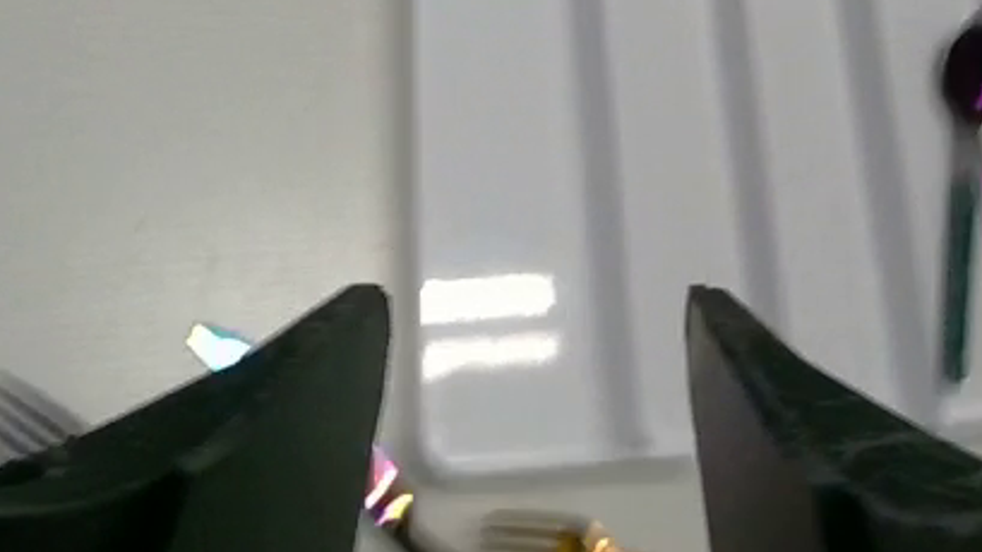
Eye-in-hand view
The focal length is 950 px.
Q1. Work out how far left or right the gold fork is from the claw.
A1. right 0.3 cm

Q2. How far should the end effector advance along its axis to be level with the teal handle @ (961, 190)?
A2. around 25.4 cm

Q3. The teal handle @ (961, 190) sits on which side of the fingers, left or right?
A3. right

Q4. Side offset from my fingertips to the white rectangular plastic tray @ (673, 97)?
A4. right 5.7 cm

